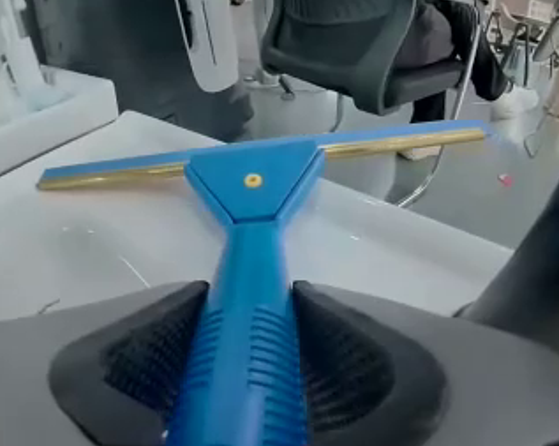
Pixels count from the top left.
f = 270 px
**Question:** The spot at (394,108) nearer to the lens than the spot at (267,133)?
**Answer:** yes

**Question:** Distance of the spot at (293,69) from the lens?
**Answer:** The camera sees the spot at (293,69) at a depth of 63.1 cm.

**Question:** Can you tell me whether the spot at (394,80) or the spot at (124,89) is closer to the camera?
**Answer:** Comparing how far the spot at (394,80) and the spot at (124,89) are from the camera, the nearer is the spot at (394,80).

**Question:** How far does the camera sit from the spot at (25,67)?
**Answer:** The distance from the camera to the spot at (25,67) is 32.0 cm.

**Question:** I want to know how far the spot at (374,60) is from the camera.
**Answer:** The spot at (374,60) appears at a camera distance of 45.4 cm.

